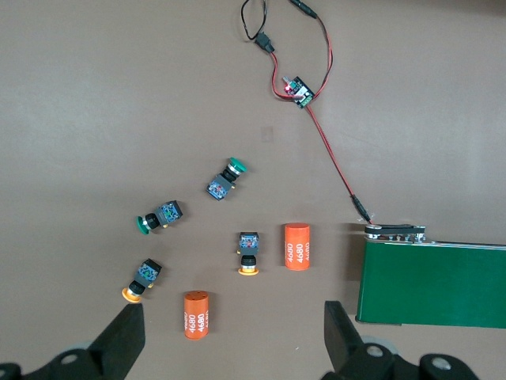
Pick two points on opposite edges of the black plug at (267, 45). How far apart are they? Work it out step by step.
True size ≈ 3.8 cm
Opposite edges: (258, 36), (273, 51)
Size in pixels = √((273 - 258)² + (51 - 36)²) = 21 px
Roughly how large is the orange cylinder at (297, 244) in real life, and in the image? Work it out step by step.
True size ≈ 8.6 cm
Opposite edges: (297, 223), (297, 270)
Size in pixels = 270 - 223 = 47 px
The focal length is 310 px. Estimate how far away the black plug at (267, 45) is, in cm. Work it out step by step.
Depth = focal length × true size / size in pixels = 310 × 3.8 / 21 = 56.1 cm
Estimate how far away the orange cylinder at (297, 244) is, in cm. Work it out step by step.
Depth = focal length × true size / size in pixels = 310 × 8.6 / 47 = 56.7 cm
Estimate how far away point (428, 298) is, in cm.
54.7
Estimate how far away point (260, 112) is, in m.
0.570
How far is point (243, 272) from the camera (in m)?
0.582
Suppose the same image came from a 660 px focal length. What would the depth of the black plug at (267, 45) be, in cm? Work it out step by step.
Depth = focal length × true size / size in pixels = 660 × 3.8 / 21 = 119.4 cm
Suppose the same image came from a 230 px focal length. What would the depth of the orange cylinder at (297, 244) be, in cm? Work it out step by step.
Depth = focal length × true size / size in pixels = 230 × 8.6 / 47 = 42.1 cm
